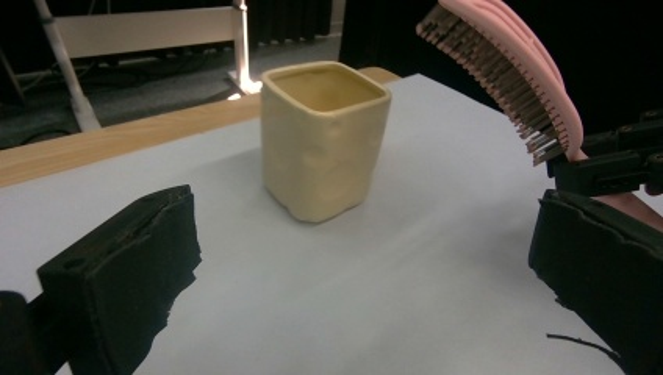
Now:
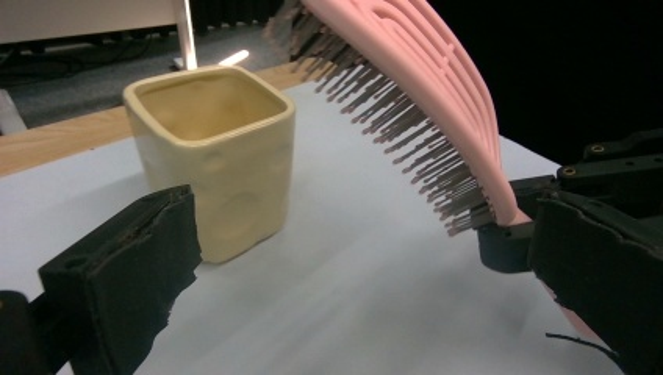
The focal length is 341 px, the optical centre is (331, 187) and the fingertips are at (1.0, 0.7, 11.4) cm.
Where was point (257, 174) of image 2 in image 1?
[359, 145]
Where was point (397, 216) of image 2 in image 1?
[470, 188]
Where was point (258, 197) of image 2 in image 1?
[355, 166]
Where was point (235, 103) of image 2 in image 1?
[332, 94]
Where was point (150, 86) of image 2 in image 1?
[280, 74]
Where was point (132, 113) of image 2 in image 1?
[270, 93]
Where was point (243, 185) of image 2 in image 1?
[348, 153]
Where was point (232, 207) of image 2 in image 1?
[337, 171]
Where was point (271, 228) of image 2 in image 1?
[358, 198]
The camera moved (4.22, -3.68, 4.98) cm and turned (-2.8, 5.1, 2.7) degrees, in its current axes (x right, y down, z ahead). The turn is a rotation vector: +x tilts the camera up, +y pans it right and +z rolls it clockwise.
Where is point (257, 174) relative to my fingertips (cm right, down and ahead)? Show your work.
In image 1: (359, 145)
Lens distortion: small
With the camera's turn undone = (359, 145) rotated by (2.8, -5.1, -2.7) degrees = (326, 128)
Parallax in x = 326 - 257 = 69 px
Pixels from centre = 326 - 331 = -5 px
Depth = (focal length * move right - pixels from centre * move ahead) / parallax = (341 * 4.22 - (-5) * 4.98) / 69 = (1439.02 - (-24.9)) / 69 = 1463.92 / 69 = 21.2 cm
Right of the camera = (x - centre x) * depth / focal length = (257 - 331) * 21.2 / 341 = -4.6 cm
Down from the camera = (y - centre y) * depth / focal length = (174 - 187) * 21.2 / 341 = -0.8 cm
Offset = (right, down, depth) - fingertips = (-4.6, -0.8, 21.2) - (1.0, 0.7, 11.4) = (-5.6, -1.5, 9.8) cm
Would the fingertips close on that exact spot? no
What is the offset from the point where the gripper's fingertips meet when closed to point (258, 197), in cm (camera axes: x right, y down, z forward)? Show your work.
In image 1: (355, 166)
Lens distortion: small
With the camera's turn undone = (355, 166) rotated by (2.8, -5.1, -2.7) degrees = (323, 149)
Parallax in x = 323 - 258 = 65 px
Pixels from centre = 323 - 331 = -8 px
Depth = (focal length * move right - pixels from centre * move ahead) / parallax = (341 * 4.22 - (-8) * 4.98) / 65 = (1439.02 - (-39.84)) / 65 = 1478.86 / 65 = 22.8 cm
Right of the camera = (x - centre x) * depth / focal length = (258 - 331) * 22.8 / 341 = -4.9 cm
Down from the camera = (y - centre y) * depth / focal length = (197 - 187) * 22.8 / 341 = 0.7 cm
Offset = (right, down, depth) - fingertips = (-4.9, 0.7, 22.8) - (1.0, 0.7, 11.4) = (-5.9, 0.0, 11.4) cm
Would the fingertips close on that exact spot? no
